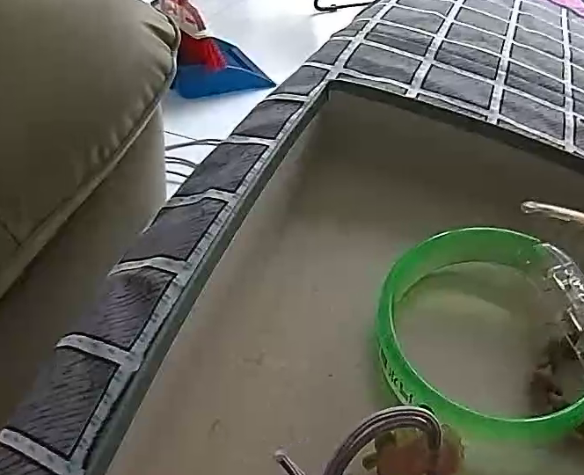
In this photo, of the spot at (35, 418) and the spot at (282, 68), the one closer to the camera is the spot at (35, 418).
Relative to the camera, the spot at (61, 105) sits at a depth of 393 mm.
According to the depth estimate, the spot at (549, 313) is 164 mm from the camera.
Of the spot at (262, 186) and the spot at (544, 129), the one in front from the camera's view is the spot at (262, 186).
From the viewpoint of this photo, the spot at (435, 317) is 170 mm away.
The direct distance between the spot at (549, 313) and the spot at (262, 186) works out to 102 mm.
